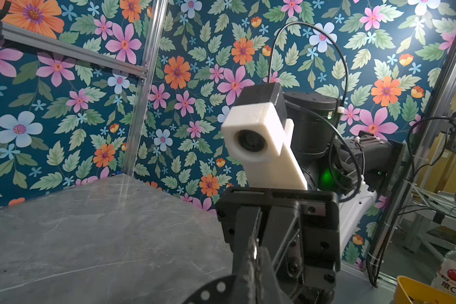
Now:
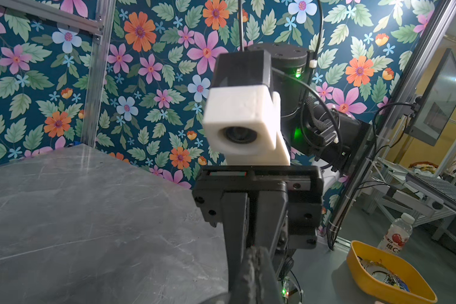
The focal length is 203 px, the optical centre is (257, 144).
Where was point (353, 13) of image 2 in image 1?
[373, 38]
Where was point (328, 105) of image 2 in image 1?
[356, 126]
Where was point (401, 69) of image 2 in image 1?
[431, 86]
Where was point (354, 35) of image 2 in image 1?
[377, 58]
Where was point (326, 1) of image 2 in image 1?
[346, 30]
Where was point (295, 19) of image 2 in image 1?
[316, 49]
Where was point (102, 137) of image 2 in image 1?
[139, 167]
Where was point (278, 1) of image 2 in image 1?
[300, 35]
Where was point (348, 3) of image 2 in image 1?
[368, 30]
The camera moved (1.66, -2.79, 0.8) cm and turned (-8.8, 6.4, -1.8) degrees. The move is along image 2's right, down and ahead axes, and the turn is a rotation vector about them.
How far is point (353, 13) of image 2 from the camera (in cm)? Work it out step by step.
Same point in image 1: (373, 38)
Lens distortion: small, but non-square pixels can throw off triangulation
Estimated depth: about 61.5 cm
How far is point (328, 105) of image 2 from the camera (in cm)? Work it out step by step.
Same point in image 1: (356, 126)
Lens distortion: small
With the camera's turn undone = (356, 126) rotated by (8.8, -6.4, 1.8) degrees = (332, 98)
Shift in y = 98 - 105 = -7 px, too small to triangulate
Estimated depth: about 68.9 cm
